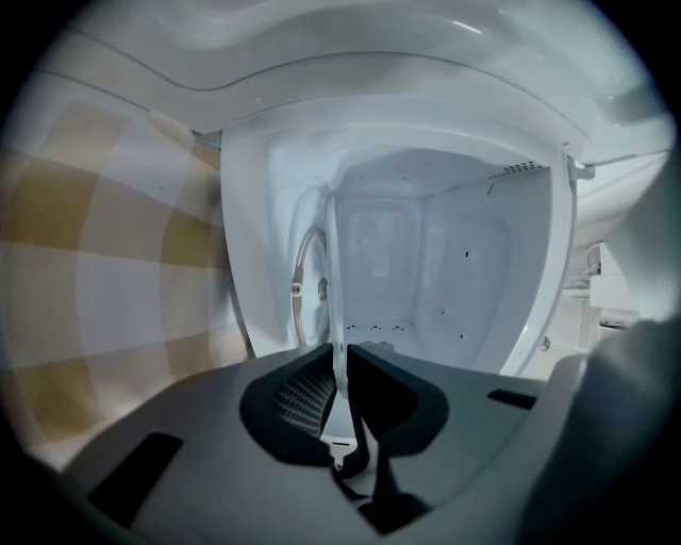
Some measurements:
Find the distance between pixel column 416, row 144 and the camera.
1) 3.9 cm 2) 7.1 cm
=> 2
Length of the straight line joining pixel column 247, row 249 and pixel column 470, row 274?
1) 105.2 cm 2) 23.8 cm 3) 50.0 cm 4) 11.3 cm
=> 2
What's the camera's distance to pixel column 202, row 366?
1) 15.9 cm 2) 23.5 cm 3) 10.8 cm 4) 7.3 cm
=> 4
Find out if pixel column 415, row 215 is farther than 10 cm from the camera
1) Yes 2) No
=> 1
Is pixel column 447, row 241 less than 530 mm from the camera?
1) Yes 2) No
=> 1
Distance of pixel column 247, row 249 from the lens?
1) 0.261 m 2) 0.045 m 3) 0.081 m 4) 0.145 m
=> 3
